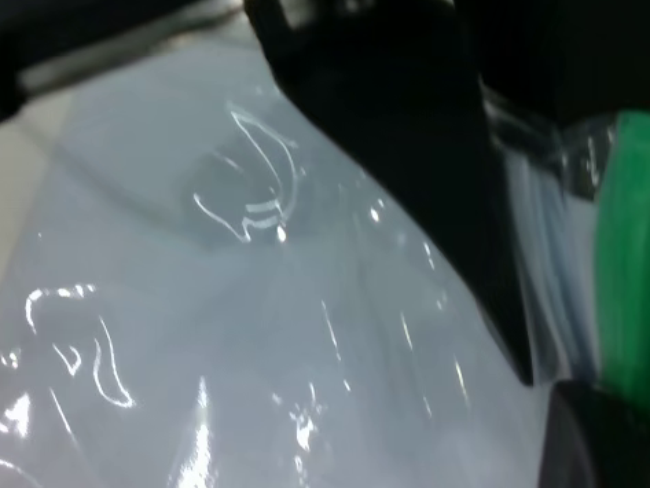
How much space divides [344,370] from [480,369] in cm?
3.9

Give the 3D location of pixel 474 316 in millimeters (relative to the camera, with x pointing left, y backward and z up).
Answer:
(-43, -245, -21)

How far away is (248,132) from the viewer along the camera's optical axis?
258 mm

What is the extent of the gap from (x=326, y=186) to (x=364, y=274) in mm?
29

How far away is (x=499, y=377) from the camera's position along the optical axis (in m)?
0.242

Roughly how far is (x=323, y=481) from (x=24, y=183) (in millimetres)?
130

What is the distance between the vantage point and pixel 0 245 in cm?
25.9

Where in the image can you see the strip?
(643, 252)

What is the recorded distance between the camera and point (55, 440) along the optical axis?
0.248m

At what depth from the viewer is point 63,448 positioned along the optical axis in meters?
0.247

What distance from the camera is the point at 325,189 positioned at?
0.832 feet

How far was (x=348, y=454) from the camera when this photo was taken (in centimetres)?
24.1

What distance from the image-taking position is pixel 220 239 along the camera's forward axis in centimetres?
25.3

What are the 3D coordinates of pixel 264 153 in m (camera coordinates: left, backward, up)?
(0.019, -0.256, 0.028)

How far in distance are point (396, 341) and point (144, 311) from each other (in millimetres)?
76
